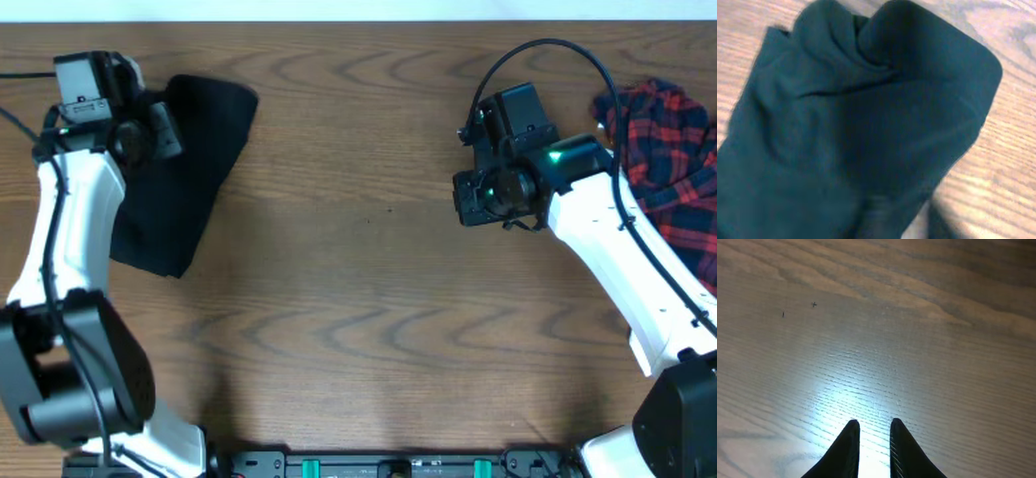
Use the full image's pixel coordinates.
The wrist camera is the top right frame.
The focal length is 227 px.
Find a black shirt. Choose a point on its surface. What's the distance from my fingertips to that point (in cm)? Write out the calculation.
Where the fingertips would meet: pixel (895, 205), depth: about 9.5 cm
Black shirt: pixel (854, 139), depth: about 21.8 cm
Ahead = object depth - fingertip depth = 21.8 - 9.5 = 12.3 cm
Right of the fingertips: about -4.0 cm
Down from the fingertips: about -2.0 cm
Total distance = sqrt(ahead^2 + right^2 + down^2) = sqrt(12.3^2 + (-4.0)^2 + (-2.0)^2) = 13.1 cm
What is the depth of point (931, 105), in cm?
23.8
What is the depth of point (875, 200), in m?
0.22
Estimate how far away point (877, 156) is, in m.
0.22
